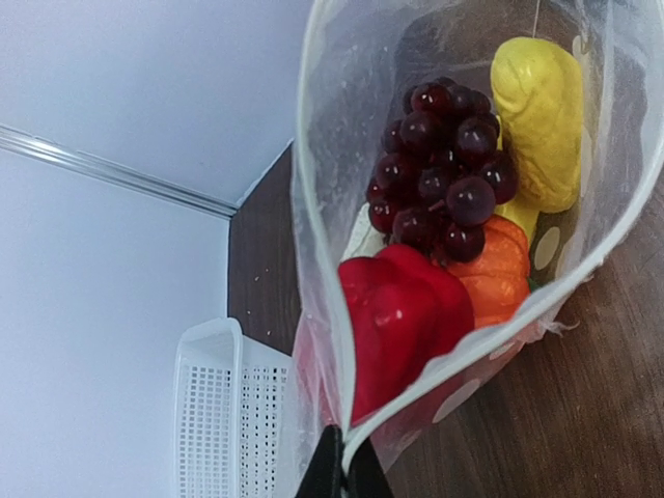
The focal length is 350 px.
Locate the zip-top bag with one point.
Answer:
(348, 93)

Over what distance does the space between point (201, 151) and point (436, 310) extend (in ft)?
2.260

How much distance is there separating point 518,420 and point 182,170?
75.6cm

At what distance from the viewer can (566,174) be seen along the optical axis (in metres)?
0.136

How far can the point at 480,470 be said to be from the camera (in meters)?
0.215

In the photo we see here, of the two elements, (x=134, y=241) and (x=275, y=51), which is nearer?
(x=275, y=51)

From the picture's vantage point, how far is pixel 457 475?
0.750 feet

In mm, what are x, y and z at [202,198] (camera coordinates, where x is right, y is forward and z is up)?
(-323, 767, 143)

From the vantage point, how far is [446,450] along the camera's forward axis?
244 millimetres

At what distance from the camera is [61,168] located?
576 millimetres

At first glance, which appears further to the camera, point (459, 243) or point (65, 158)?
point (65, 158)

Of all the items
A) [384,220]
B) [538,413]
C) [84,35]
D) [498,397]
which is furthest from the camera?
[84,35]

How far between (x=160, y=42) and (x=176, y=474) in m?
0.708

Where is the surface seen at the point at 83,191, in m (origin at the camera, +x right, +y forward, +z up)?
(-0.547, 0.595, 0.145)

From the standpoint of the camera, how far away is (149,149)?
0.638 metres

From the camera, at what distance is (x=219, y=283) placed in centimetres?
70.9

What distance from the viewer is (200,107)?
1.898 feet

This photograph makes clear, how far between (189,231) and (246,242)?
167mm
